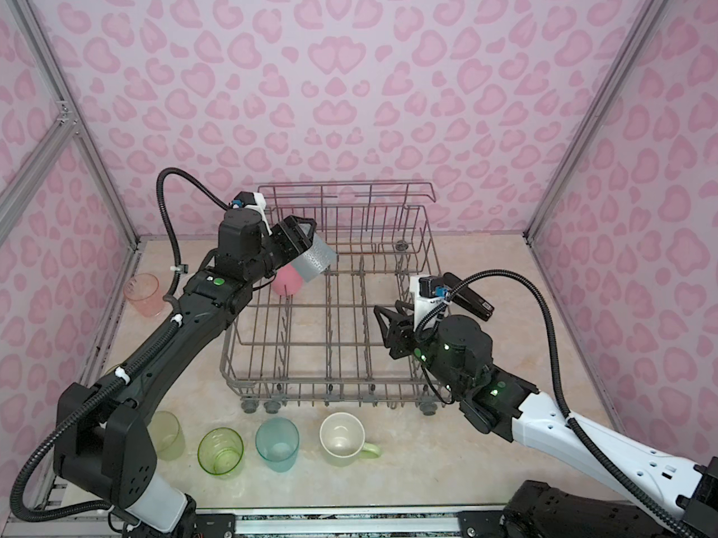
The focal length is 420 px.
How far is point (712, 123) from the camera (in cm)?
71.9
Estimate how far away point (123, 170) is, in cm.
108.5
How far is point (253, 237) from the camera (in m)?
0.620
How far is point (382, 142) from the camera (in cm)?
103.9
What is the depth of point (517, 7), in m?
0.820
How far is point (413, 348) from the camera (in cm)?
67.8
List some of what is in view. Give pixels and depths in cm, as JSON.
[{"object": "cream green-handled mug", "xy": [342, 442], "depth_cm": 84.4}, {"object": "transparent pink cup", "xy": [152, 300], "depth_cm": 103.0}, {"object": "black stapler", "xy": [474, 300], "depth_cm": 103.7}, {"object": "green transparent glass cup", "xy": [220, 452], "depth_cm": 84.2}, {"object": "teal plastic cup", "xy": [277, 441], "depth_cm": 85.3}]
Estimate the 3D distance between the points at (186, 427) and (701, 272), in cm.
101.7
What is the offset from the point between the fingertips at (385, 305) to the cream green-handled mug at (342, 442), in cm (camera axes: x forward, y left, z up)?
7.0, 7.3, -28.2
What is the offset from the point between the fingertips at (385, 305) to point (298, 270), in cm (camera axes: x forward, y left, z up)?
1.4, 16.2, 6.4
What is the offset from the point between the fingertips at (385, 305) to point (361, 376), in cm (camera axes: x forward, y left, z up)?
14.2, 2.6, -16.7
